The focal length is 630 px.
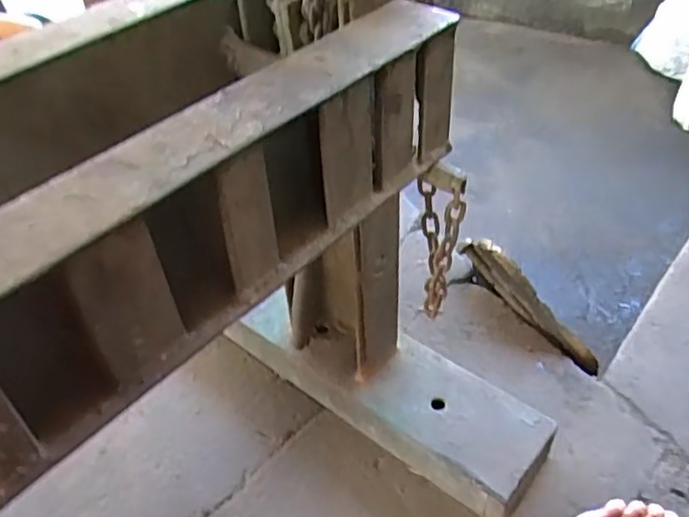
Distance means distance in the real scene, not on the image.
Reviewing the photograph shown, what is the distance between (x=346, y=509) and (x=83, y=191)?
553mm

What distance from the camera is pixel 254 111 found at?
395 mm

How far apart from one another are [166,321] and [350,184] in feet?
0.582

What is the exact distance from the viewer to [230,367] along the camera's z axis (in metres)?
0.936

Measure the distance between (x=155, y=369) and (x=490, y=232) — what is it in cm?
212.2

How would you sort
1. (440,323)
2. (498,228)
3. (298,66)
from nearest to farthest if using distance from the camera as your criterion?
(298,66) < (440,323) < (498,228)

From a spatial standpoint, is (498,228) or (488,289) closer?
(488,289)

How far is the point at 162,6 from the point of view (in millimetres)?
536

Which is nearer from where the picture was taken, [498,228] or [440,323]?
[440,323]

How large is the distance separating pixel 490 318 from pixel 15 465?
30.04 inches

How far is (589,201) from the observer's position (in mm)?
2662

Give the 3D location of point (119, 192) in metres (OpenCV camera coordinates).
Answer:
(-0.123, -0.036, 0.343)

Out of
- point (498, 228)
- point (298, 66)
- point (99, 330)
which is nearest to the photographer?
point (99, 330)

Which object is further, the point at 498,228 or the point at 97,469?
the point at 498,228

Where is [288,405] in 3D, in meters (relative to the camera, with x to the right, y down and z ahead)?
(-0.079, 0.204, 0.876)

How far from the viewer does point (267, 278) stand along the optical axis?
1.484ft

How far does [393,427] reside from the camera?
2.534 feet

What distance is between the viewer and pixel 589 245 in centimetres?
241.7

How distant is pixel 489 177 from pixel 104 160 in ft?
8.272

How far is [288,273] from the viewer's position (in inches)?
18.22

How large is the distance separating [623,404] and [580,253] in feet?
5.334

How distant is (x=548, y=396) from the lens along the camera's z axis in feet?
2.826

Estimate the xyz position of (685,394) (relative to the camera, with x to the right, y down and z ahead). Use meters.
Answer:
(0.464, 0.185, 0.857)
